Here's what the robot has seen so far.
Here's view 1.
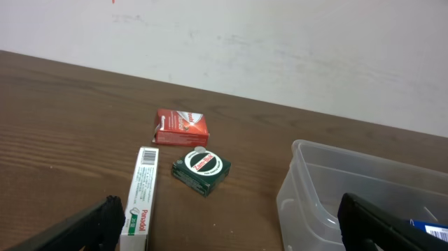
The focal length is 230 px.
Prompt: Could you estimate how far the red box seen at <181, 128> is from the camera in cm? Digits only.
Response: 38.1

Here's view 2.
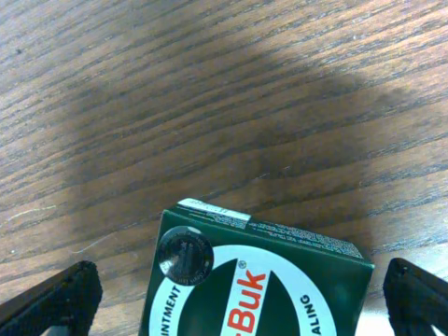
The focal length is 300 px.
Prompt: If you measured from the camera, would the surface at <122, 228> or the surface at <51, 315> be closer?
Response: surface at <51, 315>

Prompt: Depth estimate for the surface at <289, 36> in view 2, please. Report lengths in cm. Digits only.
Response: 10.6

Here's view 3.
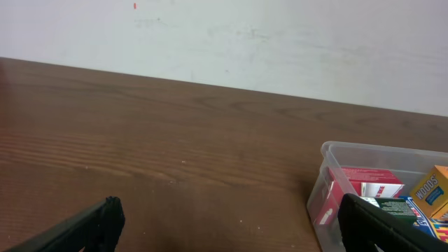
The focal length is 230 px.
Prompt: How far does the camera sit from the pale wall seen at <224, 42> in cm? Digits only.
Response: 54.9

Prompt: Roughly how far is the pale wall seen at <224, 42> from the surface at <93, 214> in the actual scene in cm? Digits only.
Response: 52.9

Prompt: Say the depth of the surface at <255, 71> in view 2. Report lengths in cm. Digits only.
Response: 10.8

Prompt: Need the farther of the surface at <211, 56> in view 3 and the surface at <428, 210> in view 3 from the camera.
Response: surface at <211, 56> in view 3

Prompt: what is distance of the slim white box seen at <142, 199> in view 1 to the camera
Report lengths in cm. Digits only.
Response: 22.6

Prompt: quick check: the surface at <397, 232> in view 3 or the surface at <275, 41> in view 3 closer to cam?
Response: surface at <397, 232> in view 3

